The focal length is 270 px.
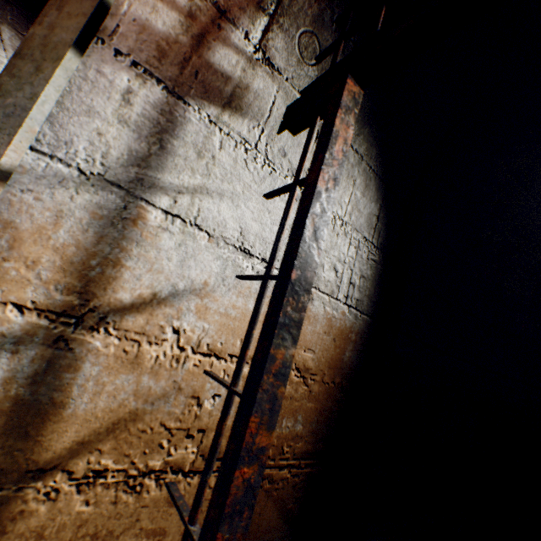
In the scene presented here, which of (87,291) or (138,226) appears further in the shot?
(138,226)

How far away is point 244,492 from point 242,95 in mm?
1084

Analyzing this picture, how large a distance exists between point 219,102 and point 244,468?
0.98 meters

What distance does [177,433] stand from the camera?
76cm

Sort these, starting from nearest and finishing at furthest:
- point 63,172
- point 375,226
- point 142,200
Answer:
point 63,172 → point 142,200 → point 375,226

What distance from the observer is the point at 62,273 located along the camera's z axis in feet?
2.00

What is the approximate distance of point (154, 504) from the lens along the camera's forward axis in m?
0.72

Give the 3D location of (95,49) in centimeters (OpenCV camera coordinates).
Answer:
(-43, -54, 67)

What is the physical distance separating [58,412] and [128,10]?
1006mm

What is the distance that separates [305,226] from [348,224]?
0.66 metres

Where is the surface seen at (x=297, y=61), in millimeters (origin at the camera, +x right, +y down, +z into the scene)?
(100, -784, 1014)

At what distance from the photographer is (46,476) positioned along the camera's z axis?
1.93ft

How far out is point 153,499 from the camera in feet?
2.36

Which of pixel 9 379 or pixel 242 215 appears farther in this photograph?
pixel 242 215

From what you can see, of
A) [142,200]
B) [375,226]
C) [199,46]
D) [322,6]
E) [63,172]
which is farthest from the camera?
[375,226]

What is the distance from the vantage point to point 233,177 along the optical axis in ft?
2.89

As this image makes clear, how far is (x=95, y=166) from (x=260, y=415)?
0.69m

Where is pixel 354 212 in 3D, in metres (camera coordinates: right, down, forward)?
(0.39, -0.27, 1.27)

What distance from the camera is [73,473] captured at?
2.02 ft

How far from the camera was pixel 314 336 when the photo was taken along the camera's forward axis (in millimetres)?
1097

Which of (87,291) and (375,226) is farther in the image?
(375,226)

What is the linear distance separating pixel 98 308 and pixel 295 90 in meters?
1.00

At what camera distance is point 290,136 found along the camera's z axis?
1026 mm
